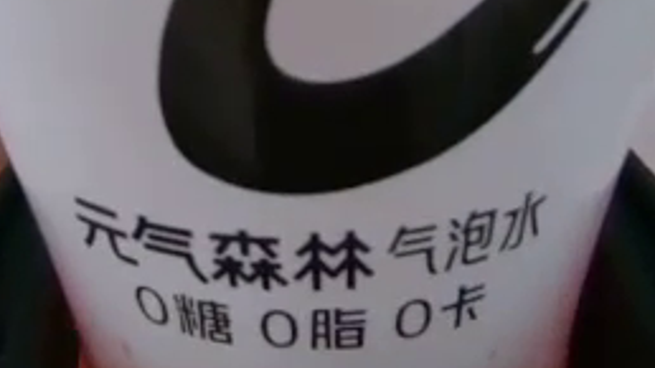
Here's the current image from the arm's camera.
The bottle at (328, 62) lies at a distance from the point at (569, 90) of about 1.9cm.
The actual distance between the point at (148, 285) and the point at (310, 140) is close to 2.2cm.
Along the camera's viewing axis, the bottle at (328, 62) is 5.7cm out.
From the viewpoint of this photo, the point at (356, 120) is 6.0cm away.
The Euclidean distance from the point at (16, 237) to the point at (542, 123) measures 6.0cm.
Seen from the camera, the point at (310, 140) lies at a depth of 6.1cm.
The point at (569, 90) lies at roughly 6.4cm from the camera.
